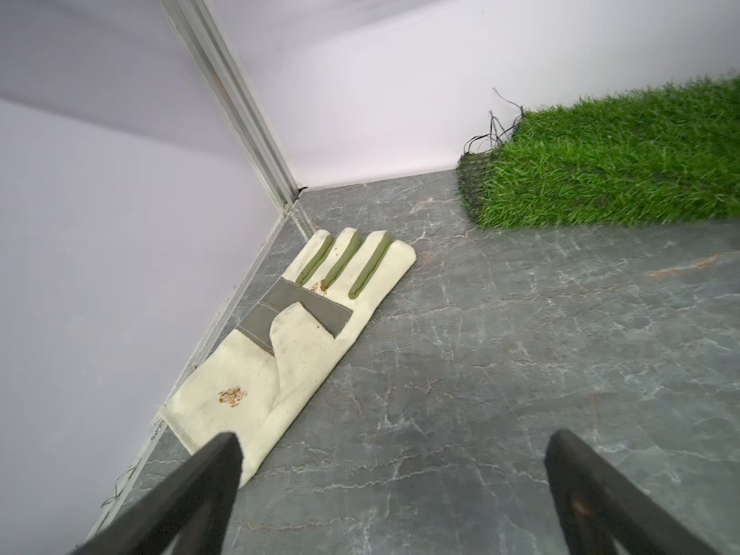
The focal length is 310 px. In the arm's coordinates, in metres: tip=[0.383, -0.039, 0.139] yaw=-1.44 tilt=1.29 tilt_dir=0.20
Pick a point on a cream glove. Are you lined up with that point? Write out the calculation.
Cream glove: at (304, 326)
Going straight down, the gripper lands at: (442, 533)
Gap right in the picture ≈ -0.111 m
Gap up in the picture ≈ 0.153 m
Picture right, in the arm's axes = (cos(yaw), sin(yaw)) = (cos(-1.44), sin(-1.44)) = (0.130, -0.991)
Picture up, in the arm's axes = (-sin(yaw), cos(yaw)) = (0.991, 0.130)
Move = gap right × picture right + gap up × picture up = -0.111 × (0.130, -0.991) + 0.153 × (0.991, 0.130) = (0.137, 0.130) m
Goal = tip + move = (0.383, -0.039) + (0.137, 0.130) = (0.520, 0.091) m
Distance to move = √(0.137² + 0.130²) = 0.189 m
Lined up (within 0.02 m)? 0.189 ≥ 0.02, so no
